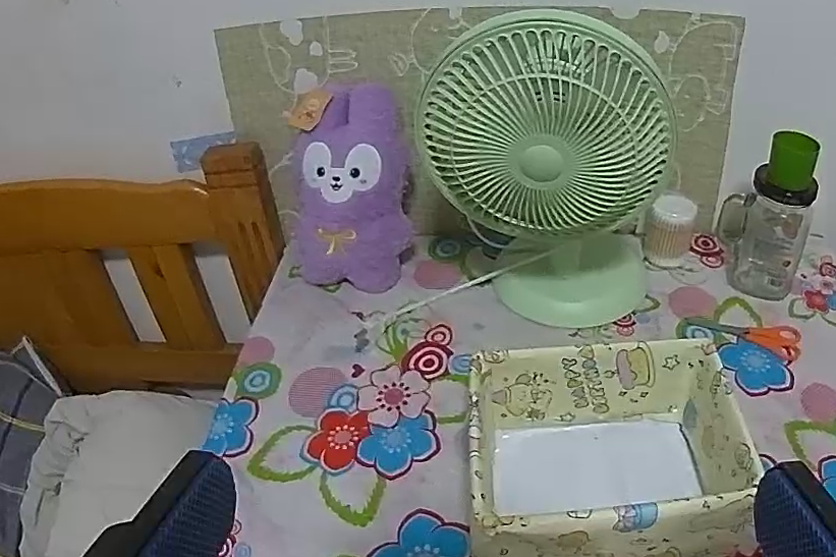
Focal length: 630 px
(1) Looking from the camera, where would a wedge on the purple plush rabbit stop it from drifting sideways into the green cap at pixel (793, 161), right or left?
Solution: right
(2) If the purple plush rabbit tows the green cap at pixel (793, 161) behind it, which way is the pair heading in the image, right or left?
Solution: left
